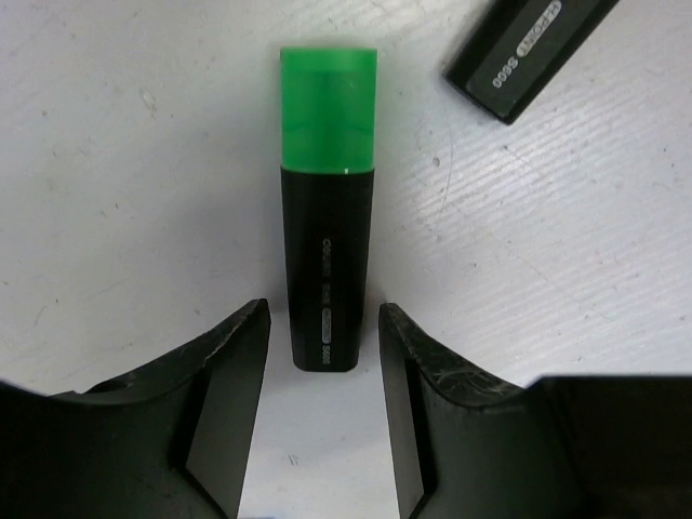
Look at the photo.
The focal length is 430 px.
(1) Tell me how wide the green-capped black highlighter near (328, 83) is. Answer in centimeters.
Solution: 2.6 centimeters.
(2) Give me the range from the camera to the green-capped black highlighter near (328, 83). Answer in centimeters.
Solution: 11.0 centimeters.
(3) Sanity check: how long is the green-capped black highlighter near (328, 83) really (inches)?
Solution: 4.0 inches.
